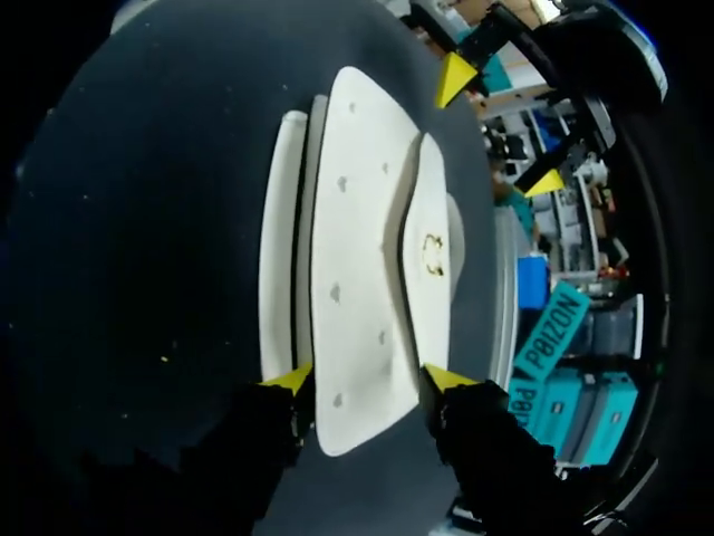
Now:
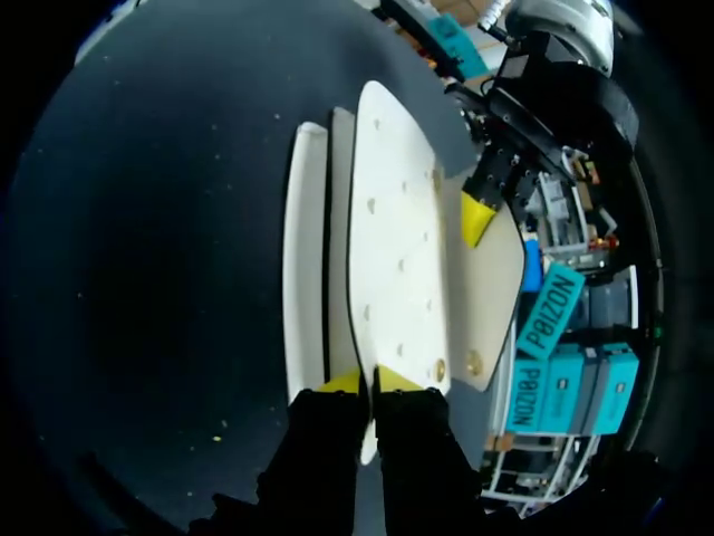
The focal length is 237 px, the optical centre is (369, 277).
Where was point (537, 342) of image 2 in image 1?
[535, 361]
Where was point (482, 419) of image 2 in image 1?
hidden
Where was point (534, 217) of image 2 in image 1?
[548, 240]
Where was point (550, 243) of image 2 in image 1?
[561, 269]
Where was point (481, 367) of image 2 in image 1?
moved
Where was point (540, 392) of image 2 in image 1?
[533, 414]
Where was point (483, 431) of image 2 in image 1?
hidden
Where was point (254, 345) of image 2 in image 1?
[222, 272]
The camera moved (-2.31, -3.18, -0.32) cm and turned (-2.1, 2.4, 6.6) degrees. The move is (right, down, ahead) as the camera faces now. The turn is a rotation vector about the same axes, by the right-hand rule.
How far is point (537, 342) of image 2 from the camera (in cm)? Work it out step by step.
In image 1: (535, 361)
Lens distortion: too large to triangulate
Estimated depth ~ 68.9 cm
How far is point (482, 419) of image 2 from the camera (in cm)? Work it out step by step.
In image 1: hidden, so can't triangulate
Estimated depth ~ 40.0 cm
